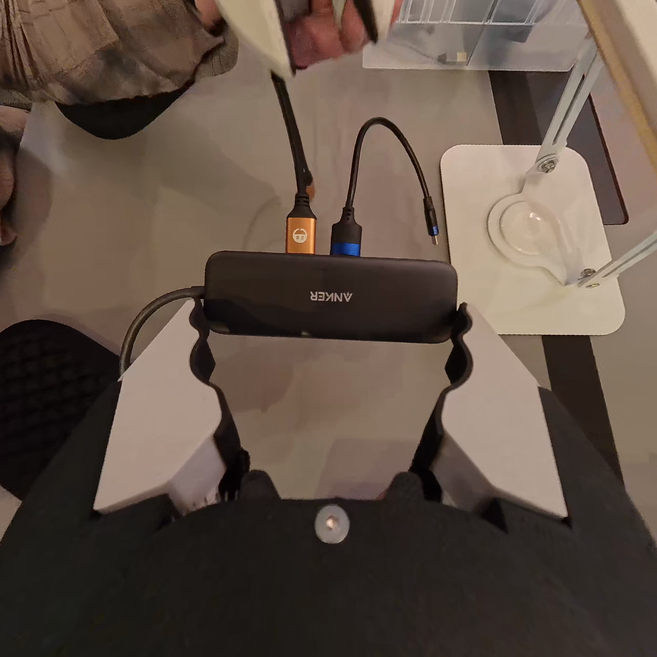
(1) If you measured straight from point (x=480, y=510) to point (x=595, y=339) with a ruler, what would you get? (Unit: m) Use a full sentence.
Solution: The Euclidean distance from point (x=480, y=510) to point (x=595, y=339) measures 0.320 metres.
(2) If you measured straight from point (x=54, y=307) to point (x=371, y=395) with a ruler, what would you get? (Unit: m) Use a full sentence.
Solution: The Euclidean distance from point (x=54, y=307) to point (x=371, y=395) measures 0.330 metres.
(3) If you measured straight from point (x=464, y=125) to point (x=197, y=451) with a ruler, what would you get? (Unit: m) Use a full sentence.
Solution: The Euclidean distance from point (x=464, y=125) to point (x=197, y=451) measures 0.439 metres.
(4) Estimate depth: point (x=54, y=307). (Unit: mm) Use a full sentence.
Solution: Measured from the camera, point (x=54, y=307) is 295 millimetres away.
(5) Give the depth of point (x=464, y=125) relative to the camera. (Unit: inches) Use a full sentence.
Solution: Measured from the camera, point (x=464, y=125) is 13.7 inches away.
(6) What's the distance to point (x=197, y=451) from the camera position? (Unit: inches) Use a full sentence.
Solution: The camera sees point (x=197, y=451) at a depth of 2.6 inches.
